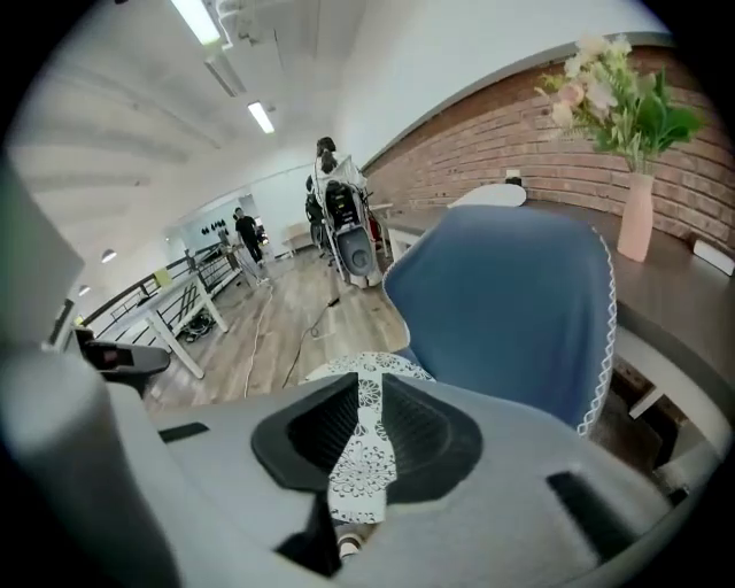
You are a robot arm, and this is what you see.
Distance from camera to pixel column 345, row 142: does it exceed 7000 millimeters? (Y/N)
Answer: N
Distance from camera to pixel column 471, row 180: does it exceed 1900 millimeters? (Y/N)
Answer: N
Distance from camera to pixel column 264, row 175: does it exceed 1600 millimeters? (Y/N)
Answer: Y
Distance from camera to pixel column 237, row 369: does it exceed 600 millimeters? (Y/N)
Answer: Y
